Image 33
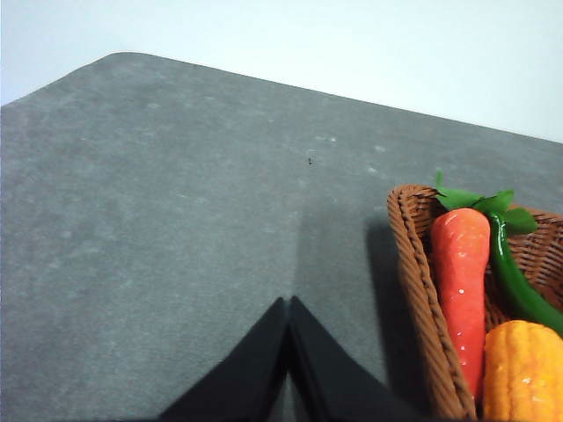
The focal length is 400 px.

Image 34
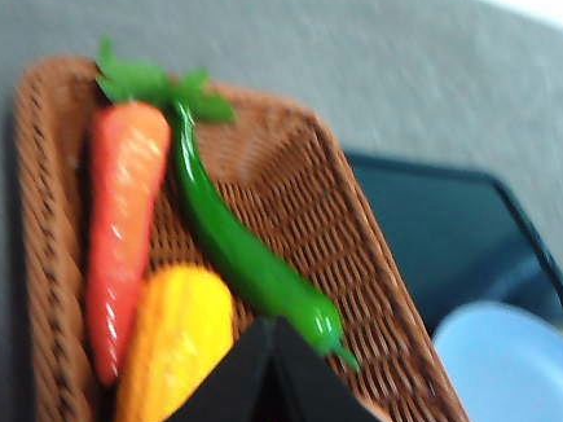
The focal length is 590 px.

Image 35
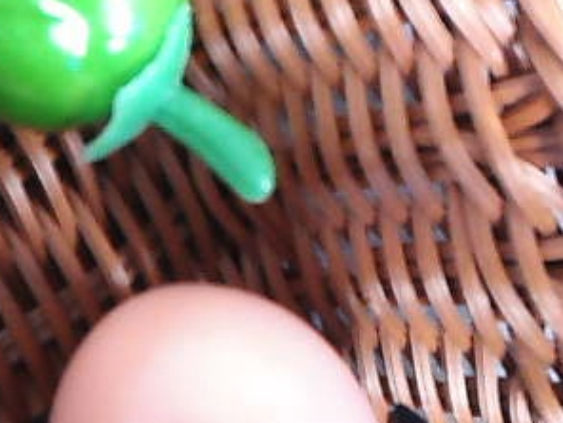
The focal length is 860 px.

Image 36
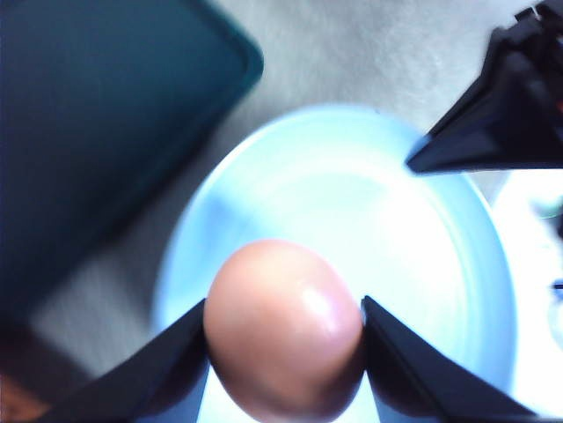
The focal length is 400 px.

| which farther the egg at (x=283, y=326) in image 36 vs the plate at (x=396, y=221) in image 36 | plate |
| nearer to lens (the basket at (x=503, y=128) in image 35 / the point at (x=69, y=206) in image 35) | basket at (x=503, y=128) in image 35 |
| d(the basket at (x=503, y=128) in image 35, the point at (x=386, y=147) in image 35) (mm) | 16 |
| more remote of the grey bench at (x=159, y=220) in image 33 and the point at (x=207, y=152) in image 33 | point at (x=207, y=152) in image 33 |
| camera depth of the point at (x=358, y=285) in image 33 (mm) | 317 |
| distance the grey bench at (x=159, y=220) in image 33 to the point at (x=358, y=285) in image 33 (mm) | 172 |
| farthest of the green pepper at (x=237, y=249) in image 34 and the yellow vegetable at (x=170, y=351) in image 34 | green pepper |
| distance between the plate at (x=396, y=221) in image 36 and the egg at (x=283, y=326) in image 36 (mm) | 156 |
